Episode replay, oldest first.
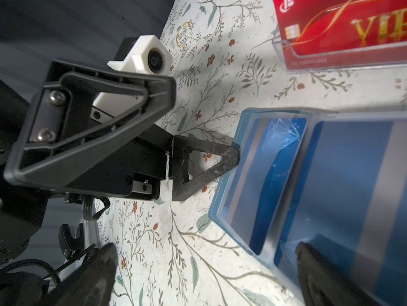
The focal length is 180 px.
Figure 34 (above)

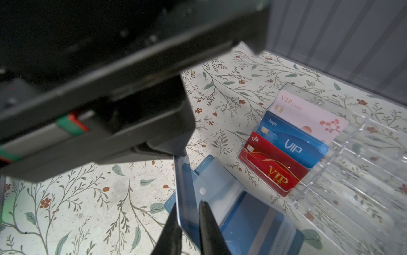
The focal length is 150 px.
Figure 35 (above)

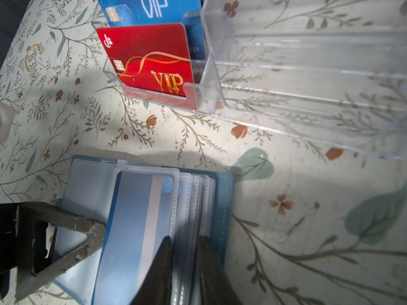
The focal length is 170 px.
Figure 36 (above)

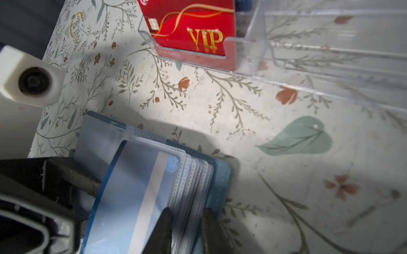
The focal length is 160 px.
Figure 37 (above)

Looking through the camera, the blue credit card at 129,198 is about ten centimetres away.
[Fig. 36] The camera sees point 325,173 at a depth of ten centimetres.
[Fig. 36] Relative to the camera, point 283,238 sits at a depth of ten centimetres.
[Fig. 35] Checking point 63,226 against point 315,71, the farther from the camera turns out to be point 315,71.
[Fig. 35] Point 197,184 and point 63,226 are twenty-one centimetres apart.
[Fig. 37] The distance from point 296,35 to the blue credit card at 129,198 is fourteen centimetres.
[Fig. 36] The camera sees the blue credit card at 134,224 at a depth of ten centimetres.
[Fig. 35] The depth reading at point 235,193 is twenty-three centimetres.
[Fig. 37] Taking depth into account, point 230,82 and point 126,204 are ten centimetres apart.
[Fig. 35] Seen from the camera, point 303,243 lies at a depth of twenty-one centimetres.
